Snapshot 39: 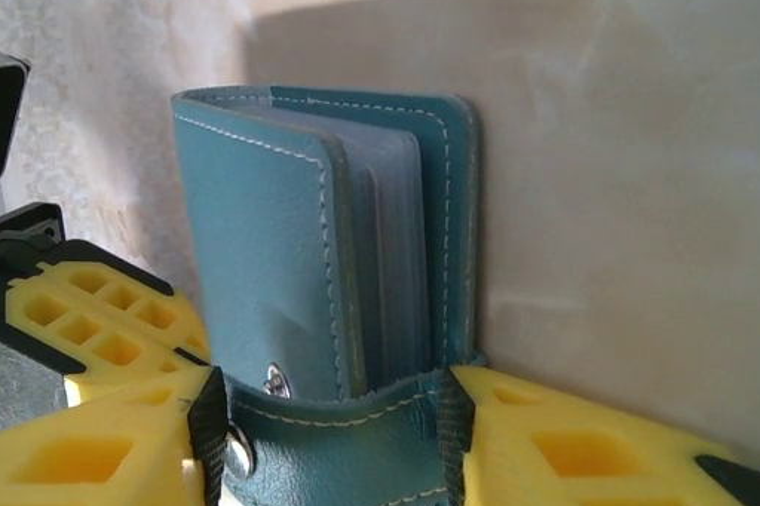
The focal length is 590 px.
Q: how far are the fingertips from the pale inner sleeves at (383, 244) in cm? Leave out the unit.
2.7
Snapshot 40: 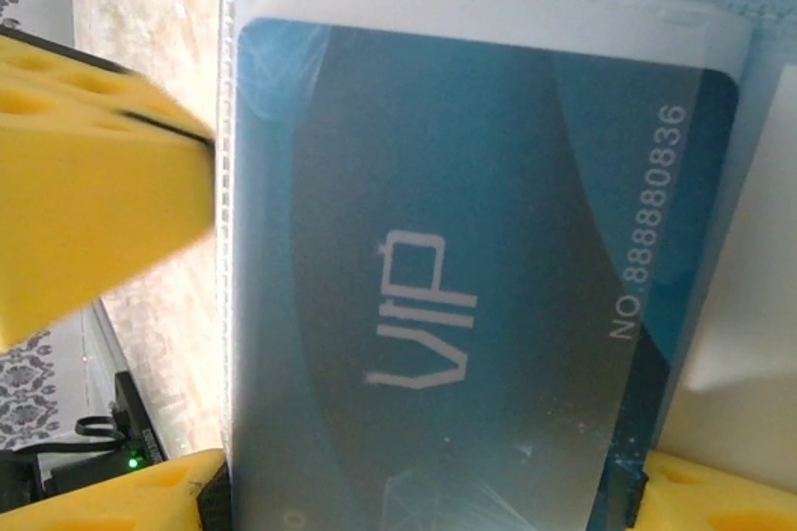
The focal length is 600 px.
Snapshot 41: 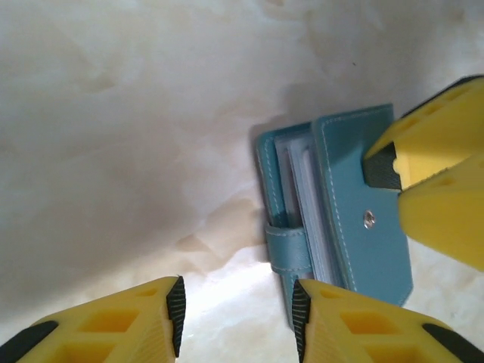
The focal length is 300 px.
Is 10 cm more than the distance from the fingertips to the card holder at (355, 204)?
yes
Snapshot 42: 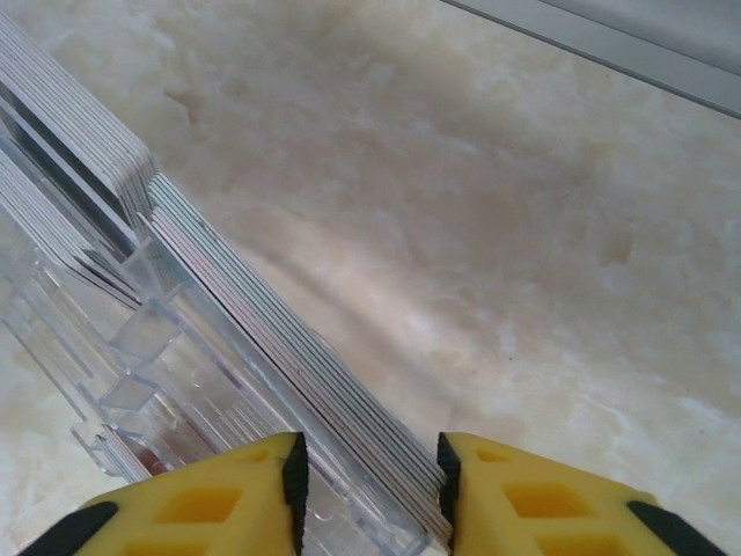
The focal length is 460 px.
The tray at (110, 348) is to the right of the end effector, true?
no
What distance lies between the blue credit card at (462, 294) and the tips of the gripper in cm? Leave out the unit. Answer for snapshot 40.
3.8
